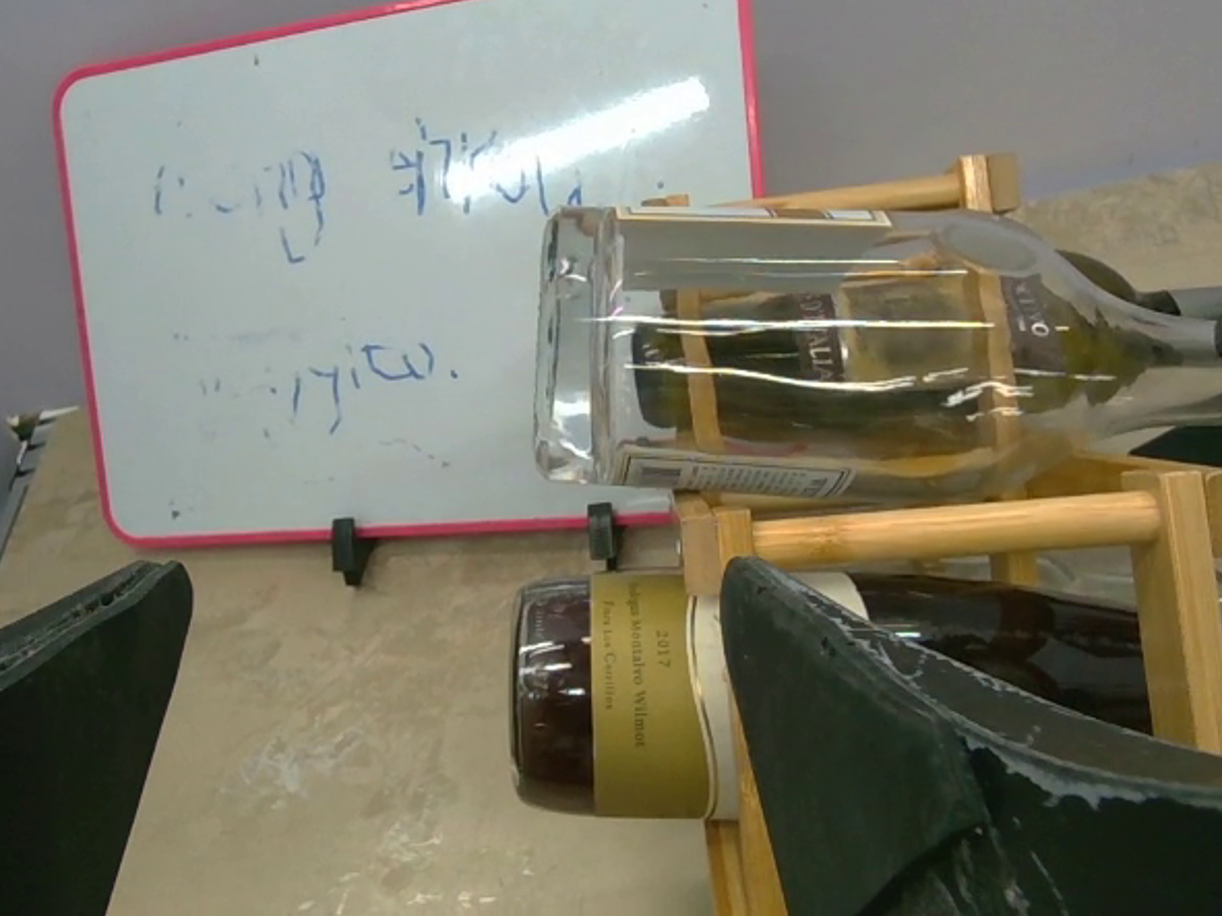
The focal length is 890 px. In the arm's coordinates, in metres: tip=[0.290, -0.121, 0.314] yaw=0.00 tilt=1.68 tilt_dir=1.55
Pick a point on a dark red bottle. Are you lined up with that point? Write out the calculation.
Dark red bottle: pixel (600, 699)
Going straight down, the gripper lands: below the image
Error right in the image ≈ 0.017 m
Error up in the image ≈ 0.043 m
Image right, in the arm's axes = (cos(yaw), sin(yaw)) = (cos(0.00), sin(0.00)) = (1.000, 0.000)
Image up, in the arm's axes = (-sin(yaw), cos(yaw)) = (0.000, 1.000)
Move = error right × image right + error up × image up = 0.017 × (1.000, 0.000) + 0.043 × (0.000, 1.000) = (0.017, 0.043) m
Goal = tip + move = (0.290, -0.121) + (0.017, 0.043) = (0.307, -0.078) m
Length of the move = √(0.017² + 0.043²) = 0.046 m
Lined up (within 0.02 m)? 0.046 ≥ 0.02, so no
